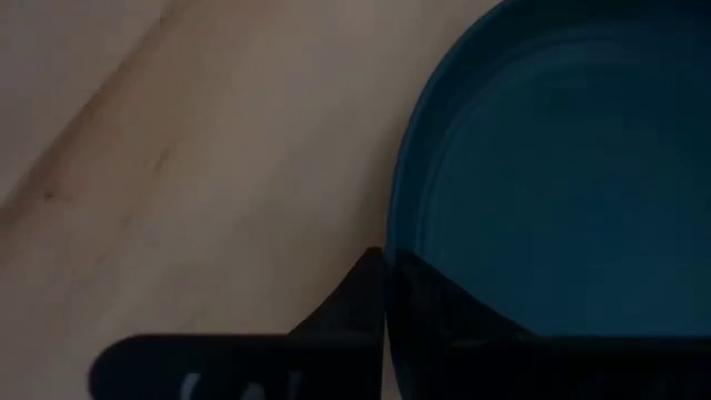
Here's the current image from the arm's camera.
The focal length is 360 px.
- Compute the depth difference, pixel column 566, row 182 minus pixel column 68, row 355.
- 1 in.
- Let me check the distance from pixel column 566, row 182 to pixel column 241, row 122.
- 5 in.
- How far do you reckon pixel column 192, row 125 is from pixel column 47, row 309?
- 3 in.
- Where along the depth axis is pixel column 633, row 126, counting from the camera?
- 6 in.
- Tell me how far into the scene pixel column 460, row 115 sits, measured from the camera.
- 5 in.
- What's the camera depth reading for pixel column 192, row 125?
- 5 in.
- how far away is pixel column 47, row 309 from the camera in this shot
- 5 in.
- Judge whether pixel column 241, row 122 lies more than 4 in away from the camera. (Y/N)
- Y.
